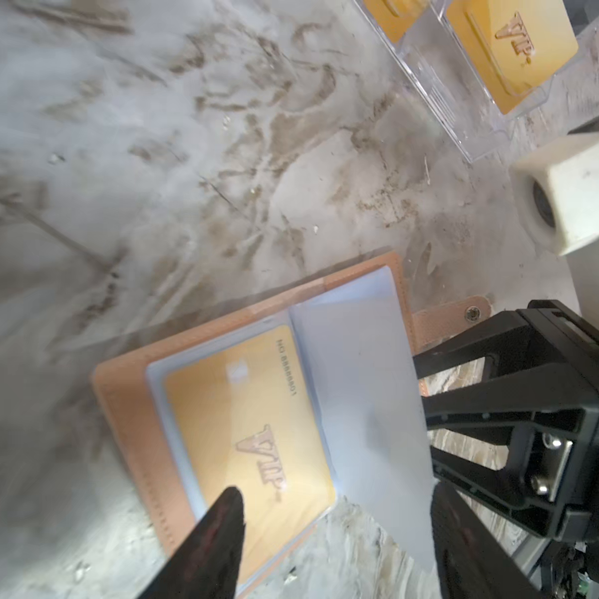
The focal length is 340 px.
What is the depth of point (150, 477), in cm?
12.0
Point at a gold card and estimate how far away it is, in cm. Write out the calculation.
Pixel: (238, 398)
Opposite edges: (223, 350), (292, 540)
Span in pixels = √((292 − 223)² + (540 − 350)²) = 202 px
Real span ≈ 9.0 cm
Distance from the camera = focal length × real span ÷ span in pixels = 340 × 9.0 ÷ 202 = 15.1 cm
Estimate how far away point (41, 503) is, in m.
0.103
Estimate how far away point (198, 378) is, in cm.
13.1
